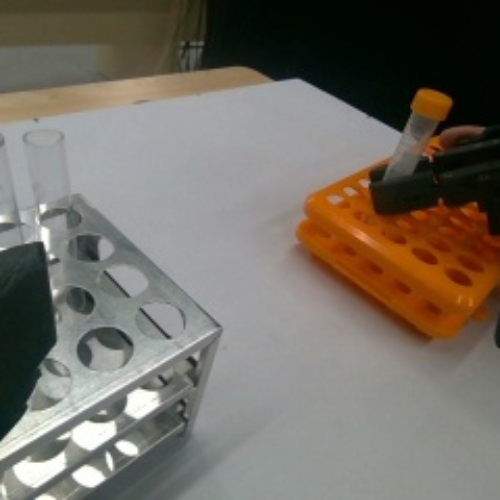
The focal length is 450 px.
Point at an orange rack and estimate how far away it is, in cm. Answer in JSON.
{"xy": [423, 259], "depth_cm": 28.9}
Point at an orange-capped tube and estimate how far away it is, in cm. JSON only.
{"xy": [430, 105], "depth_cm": 26.9}
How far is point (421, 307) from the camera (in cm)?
28.0
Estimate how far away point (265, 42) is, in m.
1.433
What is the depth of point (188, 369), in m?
0.184
